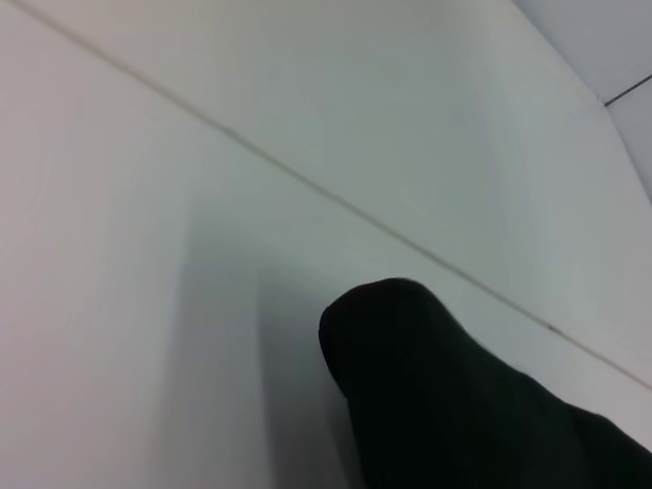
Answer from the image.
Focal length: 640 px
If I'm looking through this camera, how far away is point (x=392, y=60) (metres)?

Around 0.472 m.

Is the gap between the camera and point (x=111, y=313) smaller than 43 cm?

Yes.

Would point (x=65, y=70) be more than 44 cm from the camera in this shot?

No.

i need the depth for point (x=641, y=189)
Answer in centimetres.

Around 89.9 cm.

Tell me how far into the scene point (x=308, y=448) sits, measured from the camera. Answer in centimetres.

Around 23.2 cm.

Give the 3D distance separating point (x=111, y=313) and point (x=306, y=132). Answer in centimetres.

Around 16.9 cm.

